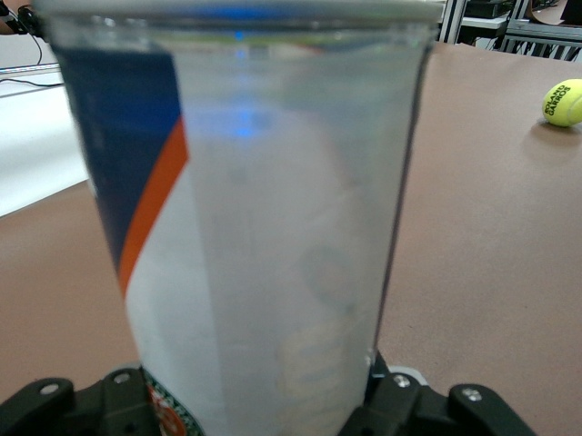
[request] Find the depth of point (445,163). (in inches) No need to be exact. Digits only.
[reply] 18
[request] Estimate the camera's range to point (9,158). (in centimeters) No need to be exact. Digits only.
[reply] 47
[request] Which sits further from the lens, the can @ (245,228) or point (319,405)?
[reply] point (319,405)
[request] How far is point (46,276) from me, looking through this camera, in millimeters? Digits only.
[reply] 296
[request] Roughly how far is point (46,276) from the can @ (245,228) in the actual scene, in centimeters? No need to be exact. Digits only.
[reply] 31
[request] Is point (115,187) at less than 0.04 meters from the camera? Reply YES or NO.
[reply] NO
